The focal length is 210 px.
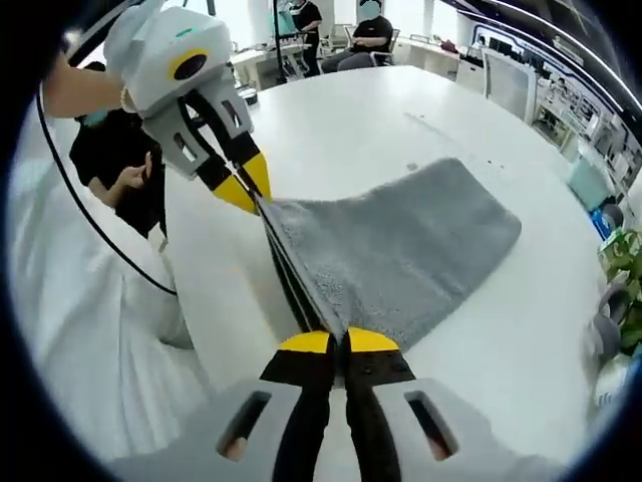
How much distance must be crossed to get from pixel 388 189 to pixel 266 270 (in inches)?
7.37

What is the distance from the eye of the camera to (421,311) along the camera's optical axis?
18.9 cm

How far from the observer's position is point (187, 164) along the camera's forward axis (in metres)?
0.13

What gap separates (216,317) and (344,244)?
0.562ft

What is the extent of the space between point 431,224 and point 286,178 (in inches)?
8.64

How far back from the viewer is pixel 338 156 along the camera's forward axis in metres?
0.34

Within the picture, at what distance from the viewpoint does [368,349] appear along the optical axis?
0.279 feet

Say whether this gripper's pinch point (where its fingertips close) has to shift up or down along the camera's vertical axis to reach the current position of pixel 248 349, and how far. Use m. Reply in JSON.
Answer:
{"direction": "down", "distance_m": 0.065}

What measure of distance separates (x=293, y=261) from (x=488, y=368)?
0.24 meters

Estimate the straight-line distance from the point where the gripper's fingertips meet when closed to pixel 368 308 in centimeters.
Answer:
6.8

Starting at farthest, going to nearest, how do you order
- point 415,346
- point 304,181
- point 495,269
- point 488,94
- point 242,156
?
point 488,94 > point 304,181 > point 495,269 > point 415,346 > point 242,156

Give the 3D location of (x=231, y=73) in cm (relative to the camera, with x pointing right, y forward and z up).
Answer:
(-8.5, 12.5, 13.5)

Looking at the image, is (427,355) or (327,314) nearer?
(327,314)

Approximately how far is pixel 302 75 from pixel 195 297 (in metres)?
2.46

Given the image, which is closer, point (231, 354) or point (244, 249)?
point (231, 354)

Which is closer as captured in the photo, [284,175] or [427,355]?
[427,355]

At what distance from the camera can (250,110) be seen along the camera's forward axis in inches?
19.38

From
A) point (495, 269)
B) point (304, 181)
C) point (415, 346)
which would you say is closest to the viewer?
point (415, 346)

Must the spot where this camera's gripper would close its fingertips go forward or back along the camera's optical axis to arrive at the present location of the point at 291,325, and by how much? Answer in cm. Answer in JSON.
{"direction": "forward", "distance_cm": 7.0}

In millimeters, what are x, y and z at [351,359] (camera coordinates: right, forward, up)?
(8, 78, -53)

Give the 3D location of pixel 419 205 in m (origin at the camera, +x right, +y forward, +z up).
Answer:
(0.114, 0.259, 0.037)

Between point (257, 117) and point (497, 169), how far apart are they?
22.36 inches

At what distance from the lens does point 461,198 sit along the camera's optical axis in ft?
0.88

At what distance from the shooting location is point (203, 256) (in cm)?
24.5

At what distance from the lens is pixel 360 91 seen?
52.2 cm

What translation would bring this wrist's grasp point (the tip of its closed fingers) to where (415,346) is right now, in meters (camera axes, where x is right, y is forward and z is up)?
(0.072, 0.050, -0.057)

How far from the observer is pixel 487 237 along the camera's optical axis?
23.4 centimetres
